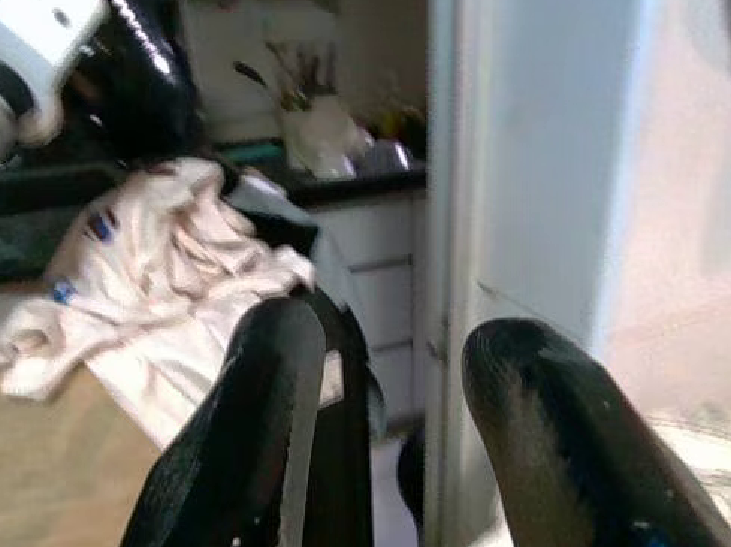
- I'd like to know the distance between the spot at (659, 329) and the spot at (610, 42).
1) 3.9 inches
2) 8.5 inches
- 2) 8.5 inches
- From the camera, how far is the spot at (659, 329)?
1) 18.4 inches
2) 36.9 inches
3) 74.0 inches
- 1) 18.4 inches
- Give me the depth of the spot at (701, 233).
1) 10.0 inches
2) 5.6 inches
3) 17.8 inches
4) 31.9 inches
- 3) 17.8 inches
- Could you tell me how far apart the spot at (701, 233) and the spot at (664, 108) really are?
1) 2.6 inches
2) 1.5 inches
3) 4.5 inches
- 3) 4.5 inches
